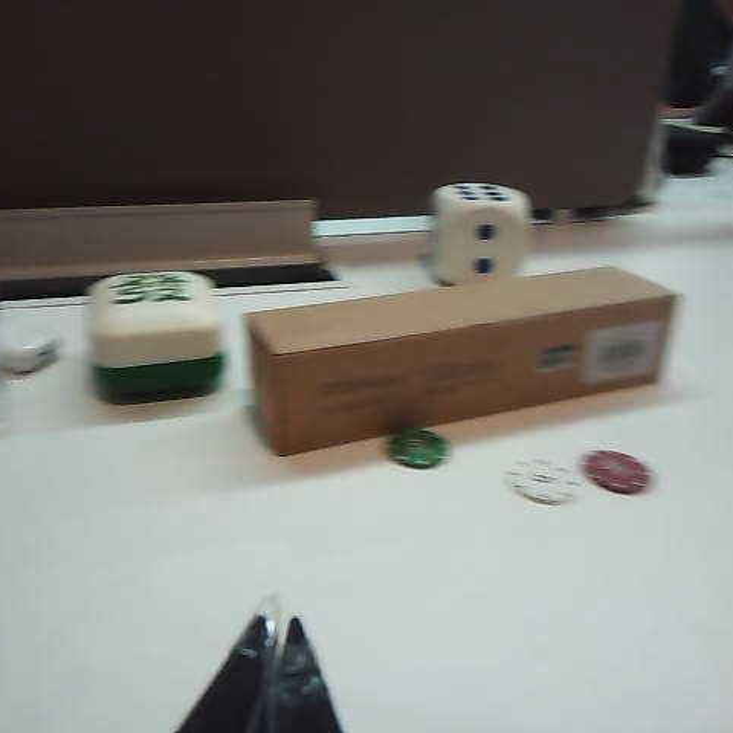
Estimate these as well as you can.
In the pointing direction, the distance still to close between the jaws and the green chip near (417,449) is 0.275 m.
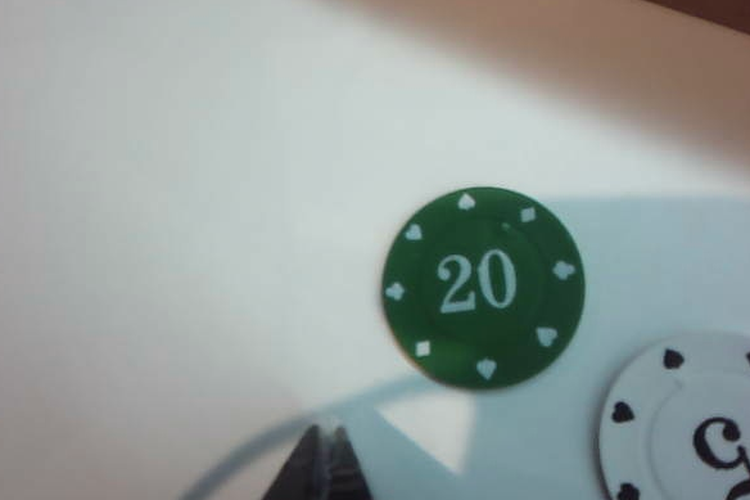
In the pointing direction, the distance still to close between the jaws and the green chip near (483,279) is 0.026 m.
